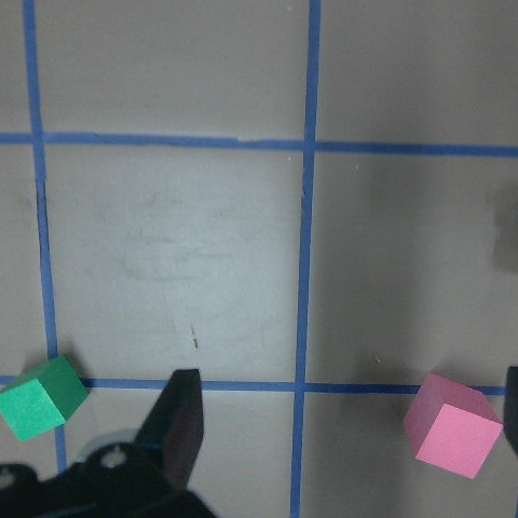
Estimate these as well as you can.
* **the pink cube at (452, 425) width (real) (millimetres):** 80
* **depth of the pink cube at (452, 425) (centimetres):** 44.2
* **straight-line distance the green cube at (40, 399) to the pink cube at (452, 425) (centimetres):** 36.0
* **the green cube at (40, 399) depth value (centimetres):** 43.8
